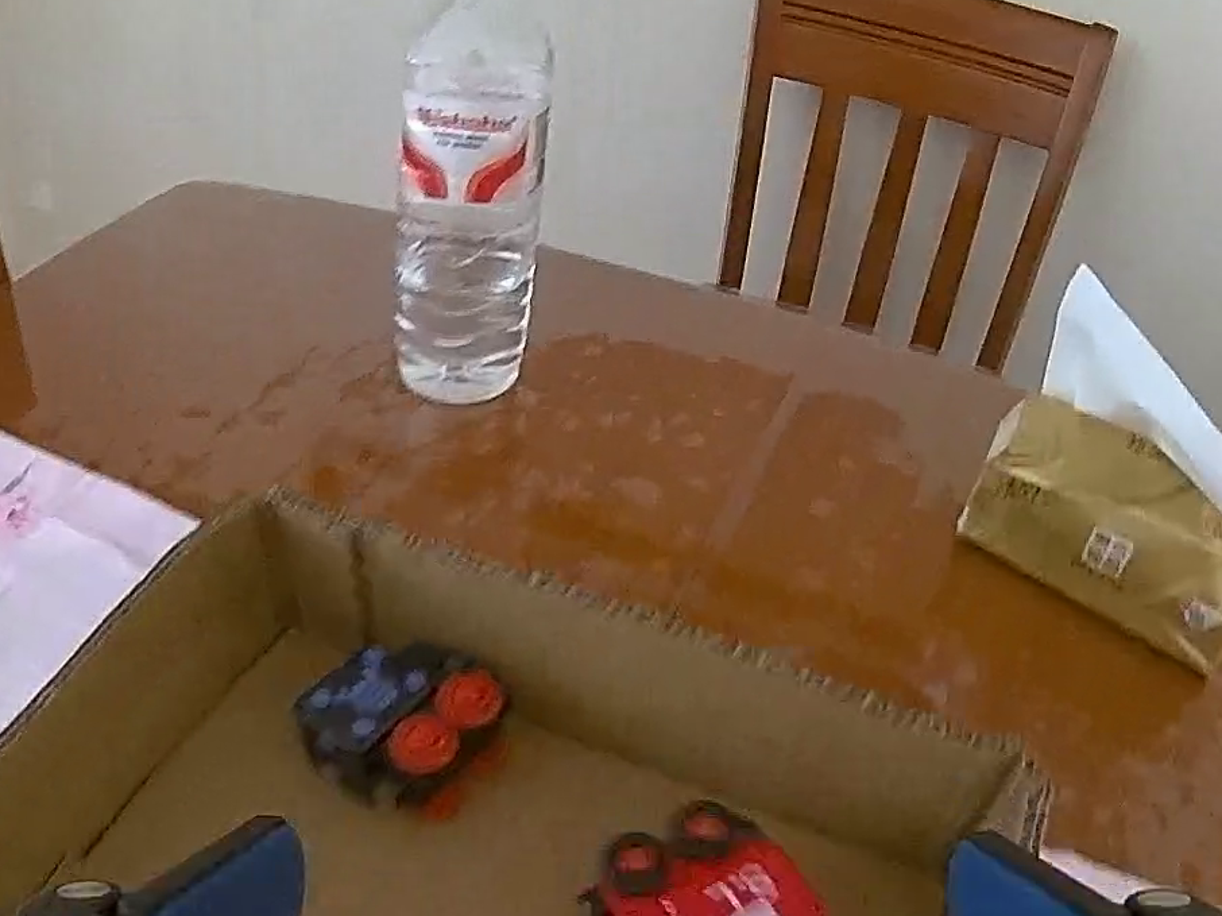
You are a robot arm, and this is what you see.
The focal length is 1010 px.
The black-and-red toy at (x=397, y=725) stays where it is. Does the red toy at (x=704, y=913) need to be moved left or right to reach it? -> Left
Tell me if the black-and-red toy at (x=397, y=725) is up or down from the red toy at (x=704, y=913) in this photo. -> Up
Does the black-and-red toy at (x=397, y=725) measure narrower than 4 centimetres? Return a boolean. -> False
